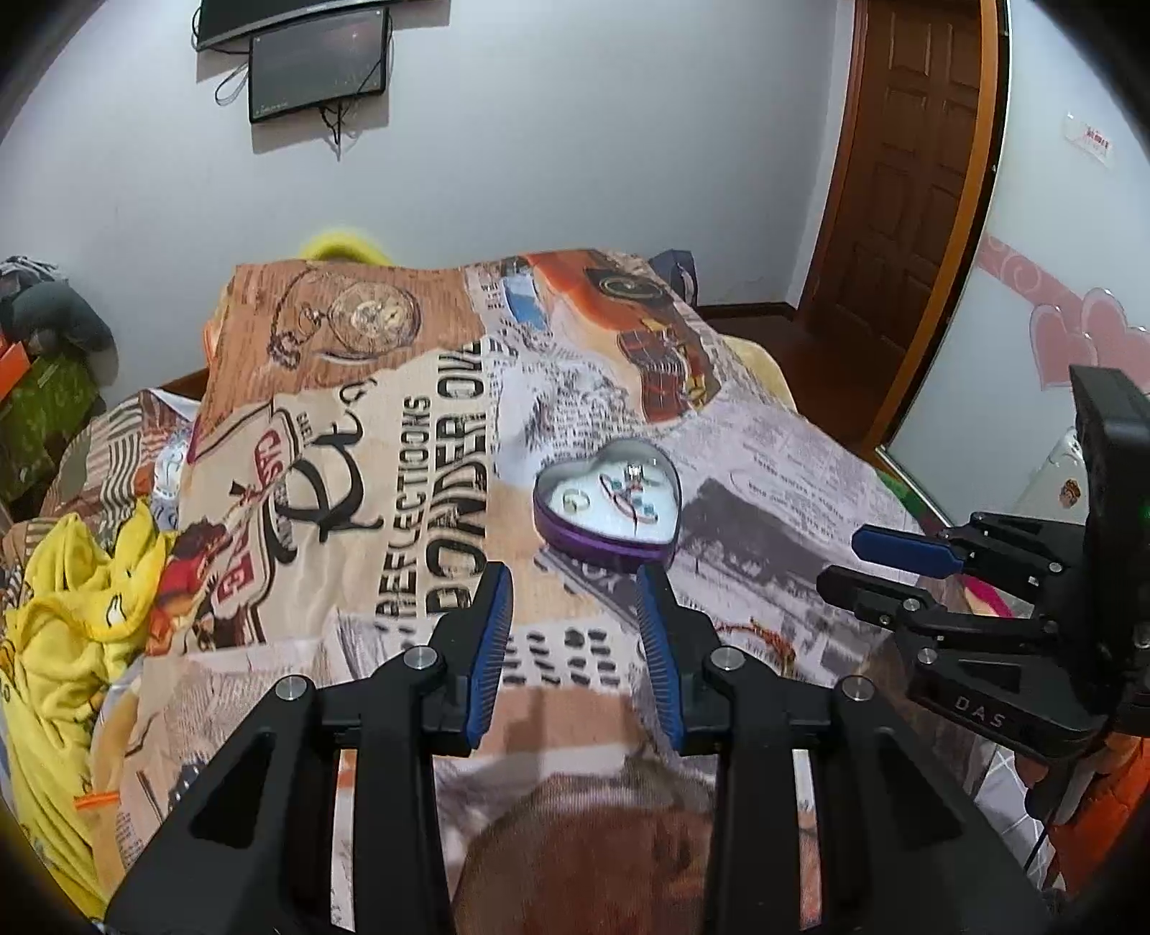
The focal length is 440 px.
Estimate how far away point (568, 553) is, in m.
0.28
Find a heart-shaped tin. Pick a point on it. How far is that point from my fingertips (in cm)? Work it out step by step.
Where the fingertips would meet: at (575, 578), depth ≈ 13.1 cm
Heart-shaped tin: at (609, 511), depth ≈ 28.9 cm
Forward = object depth − fingertip depth = 28.9 − 13.1 = 15.8 cm
Right of the fingertips ≈ 2.2 cm
Down from the fingertips ≈ -0.4 cm
Total distance = √(forward² + right² + down²) = √(15.8² + 2.2² + (-0.4)²) = 16.0 cm
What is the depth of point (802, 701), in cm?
6.2
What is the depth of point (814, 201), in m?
1.64
